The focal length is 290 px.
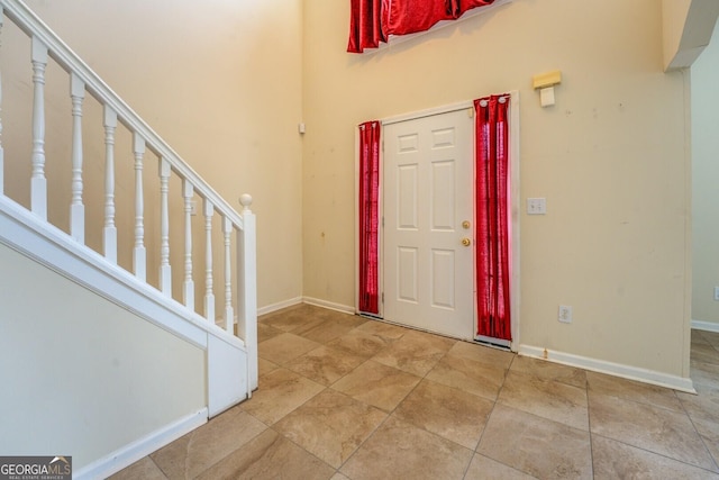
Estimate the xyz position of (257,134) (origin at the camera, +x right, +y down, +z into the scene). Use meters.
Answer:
(-1.13, -1.18, 3.19)

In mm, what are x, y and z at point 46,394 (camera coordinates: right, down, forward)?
(-1205, 593, 1103)

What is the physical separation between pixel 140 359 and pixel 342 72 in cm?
331

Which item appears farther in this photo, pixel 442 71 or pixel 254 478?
pixel 442 71

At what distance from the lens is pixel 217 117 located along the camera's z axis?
9.26 feet

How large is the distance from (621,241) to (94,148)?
3846 mm

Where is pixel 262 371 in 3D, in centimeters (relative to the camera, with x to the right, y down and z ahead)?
(-72, 97, 211)

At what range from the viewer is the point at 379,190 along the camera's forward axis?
308 centimetres

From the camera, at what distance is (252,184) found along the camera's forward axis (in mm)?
3150

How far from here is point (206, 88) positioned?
2727 millimetres

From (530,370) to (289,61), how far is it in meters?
4.02

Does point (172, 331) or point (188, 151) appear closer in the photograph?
point (172, 331)

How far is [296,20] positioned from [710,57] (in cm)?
425

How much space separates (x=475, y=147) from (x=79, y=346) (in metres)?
2.81

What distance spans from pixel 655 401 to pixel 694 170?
2.37 meters

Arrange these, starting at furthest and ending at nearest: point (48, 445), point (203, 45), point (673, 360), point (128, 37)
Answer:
1. point (203, 45)
2. point (128, 37)
3. point (673, 360)
4. point (48, 445)

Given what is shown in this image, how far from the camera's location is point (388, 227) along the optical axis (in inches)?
120

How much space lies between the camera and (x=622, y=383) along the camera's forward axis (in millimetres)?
1945

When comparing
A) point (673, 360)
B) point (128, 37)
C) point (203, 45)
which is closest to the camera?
point (673, 360)

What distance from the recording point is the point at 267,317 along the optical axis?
10.6ft

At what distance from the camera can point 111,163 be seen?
128 centimetres

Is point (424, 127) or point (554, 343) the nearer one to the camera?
point (554, 343)

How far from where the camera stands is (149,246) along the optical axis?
238cm
